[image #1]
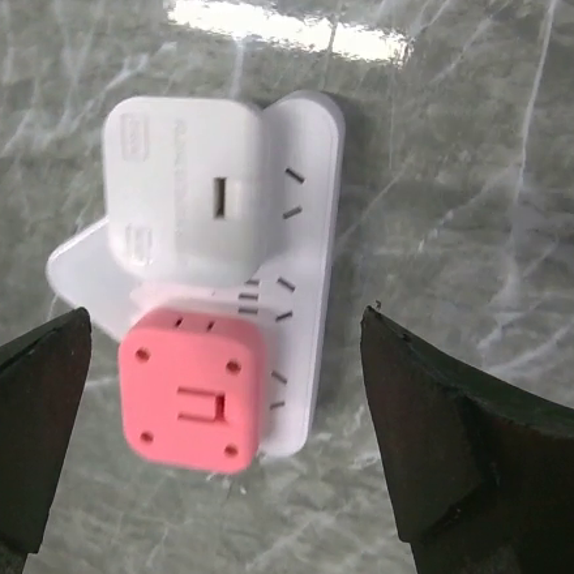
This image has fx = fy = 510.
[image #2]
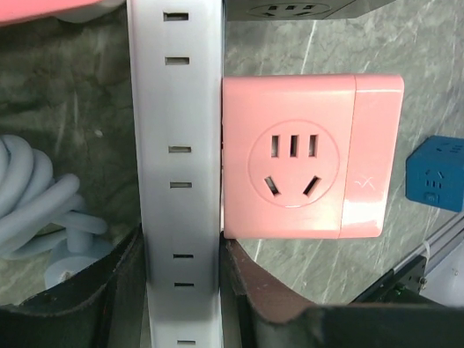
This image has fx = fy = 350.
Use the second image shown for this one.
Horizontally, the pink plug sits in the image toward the right.
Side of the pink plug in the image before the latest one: left.
